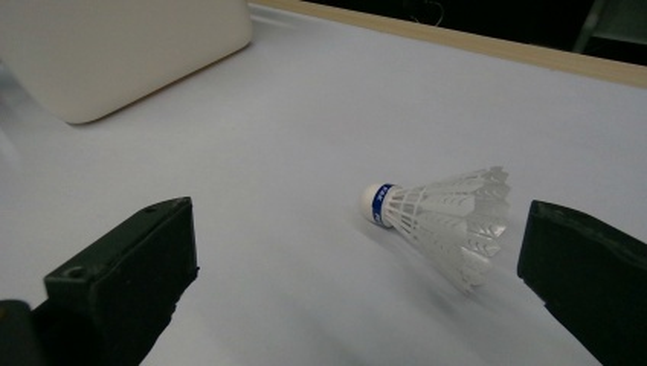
**Question:** Which is farther away in this picture, point <212, 295> or point <337, 147>?
**Answer:** point <337, 147>

**Question:** Work out how far point <266, 220> is from the camera's viewpoint. (in inches) Digits only.
**Answer:** 8.8

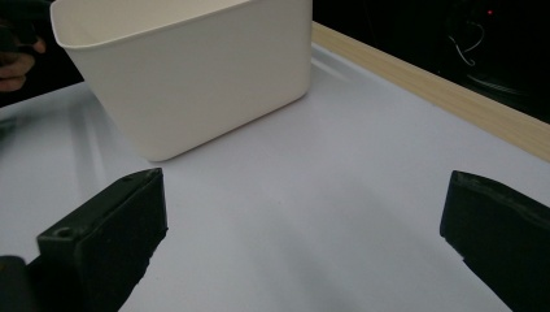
**Question:** Which is farther away in this picture, point <46, 18> or point <112, 108>?
**Answer:** point <46, 18>

**Question:** Work out how far point <74, 248> is from the camera's viewpoint. (in inches) Digits only.
**Answer:** 2.1

